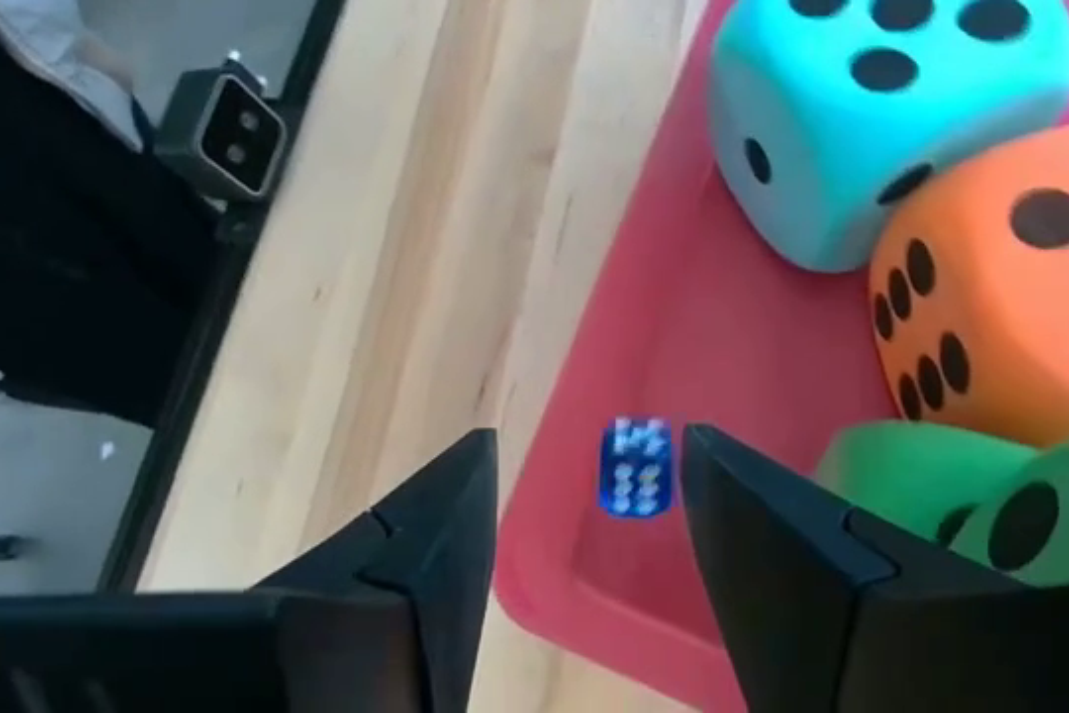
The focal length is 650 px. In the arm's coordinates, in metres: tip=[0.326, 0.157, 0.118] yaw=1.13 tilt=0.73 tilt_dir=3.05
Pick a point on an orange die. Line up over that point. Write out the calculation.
Orange die: at (1026, 264)
Going straight down, the gripper lands at: (680, 518)
Offset right in the picture ≈ 0.092 m
Offset up in the picture ≈ 0.051 m
Picture right, in the arm's axes = (cos(yaw), sin(yaw)) = (cos(1.13), sin(1.13)) = (0.427, 0.904)
Picture up, in the arm's axes = (-sin(yaw), cos(yaw)) = (-0.904, 0.427)
Move = offset right × picture right + offset up × picture up = 0.092 × (0.427, 0.904) + 0.051 × (-0.904, 0.427) = (-0.007, 0.105) m
Goal = tip + move = (0.326, 0.157) + (-0.007, 0.105) = (0.319, 0.262) m
Length of the move = √((-0.007)² + 0.105²) = 0.105 m
Lined up to begin with (within 0.02 m)? 0.105 ≥ 0.02, so no
